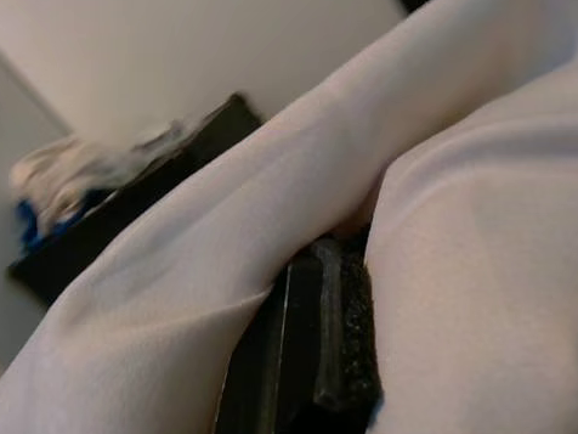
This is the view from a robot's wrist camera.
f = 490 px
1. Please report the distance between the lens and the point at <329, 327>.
0.063 meters
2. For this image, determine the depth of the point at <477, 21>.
0.097 meters
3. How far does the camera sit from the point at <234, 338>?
0.071 meters
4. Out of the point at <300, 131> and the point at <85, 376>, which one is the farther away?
the point at <300, 131>
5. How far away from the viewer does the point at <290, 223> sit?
0.079 meters
